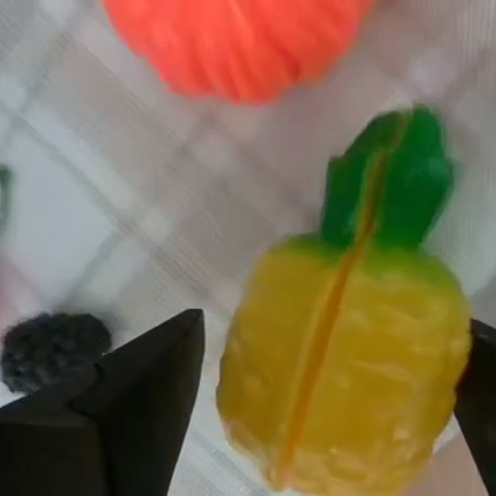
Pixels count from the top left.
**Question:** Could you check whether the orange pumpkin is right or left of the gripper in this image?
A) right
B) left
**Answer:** B)

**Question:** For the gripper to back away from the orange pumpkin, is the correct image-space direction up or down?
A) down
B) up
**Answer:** A)

